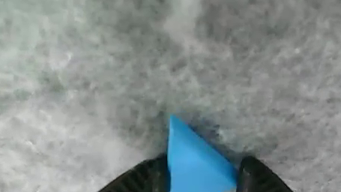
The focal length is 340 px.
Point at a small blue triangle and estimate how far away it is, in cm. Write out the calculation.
Location: (195, 171)
Edge pixels: (167, 170), (236, 172)
Size in pixels = √((236 − 167)² + (172 − 170)²) = 69 px
Actual size ≈ 2.4 cm
Distance = focal length × actual size / size in pixels = 340 × 2.4 / 69 = 11.8 cm
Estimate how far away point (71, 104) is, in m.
0.107
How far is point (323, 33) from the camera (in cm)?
9.2
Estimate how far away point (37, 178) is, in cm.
12.7
